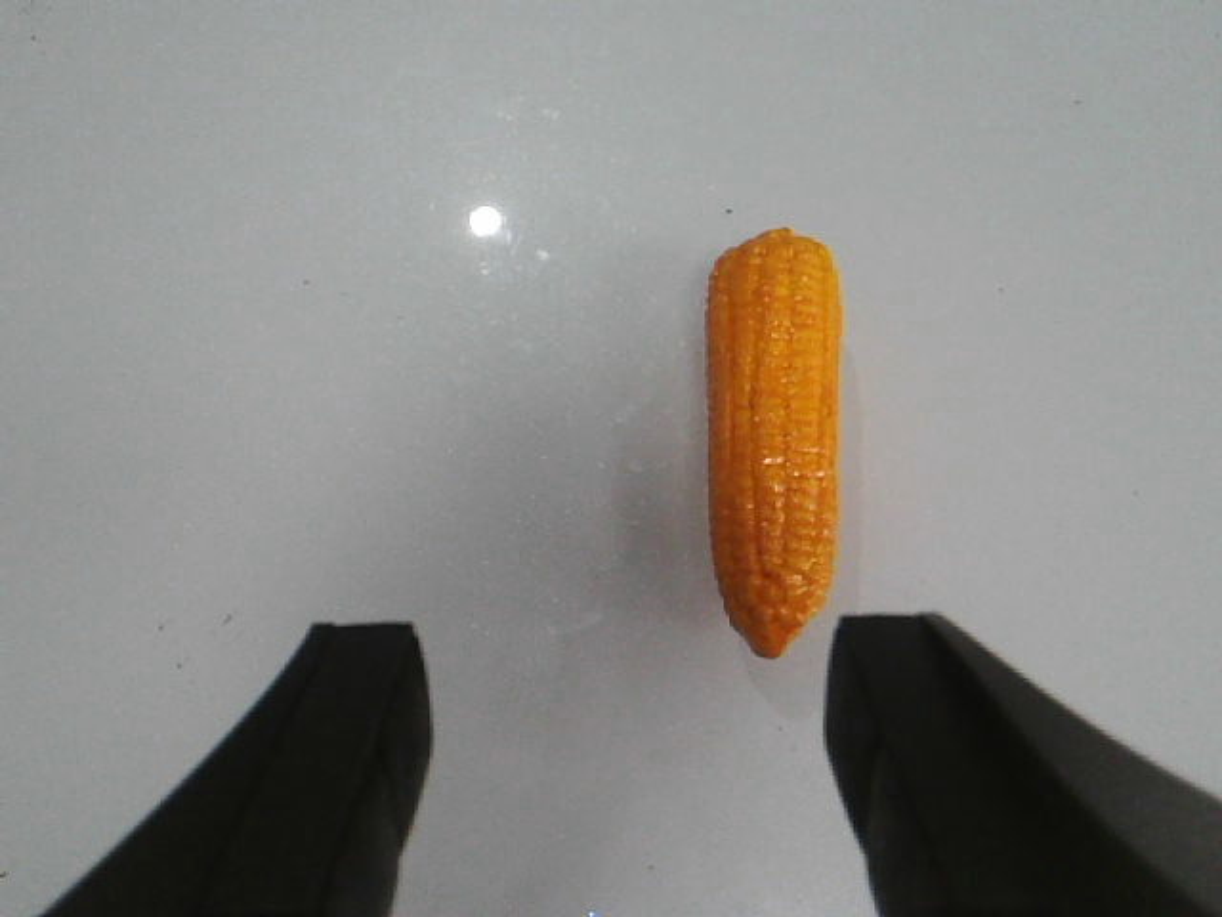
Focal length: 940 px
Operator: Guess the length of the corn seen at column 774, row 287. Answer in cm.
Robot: Maybe 13.5 centimeters.
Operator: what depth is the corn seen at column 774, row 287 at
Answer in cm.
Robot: Roughly 29.6 centimeters.
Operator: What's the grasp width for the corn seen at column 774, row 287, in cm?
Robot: That'd be about 3.9 centimeters.
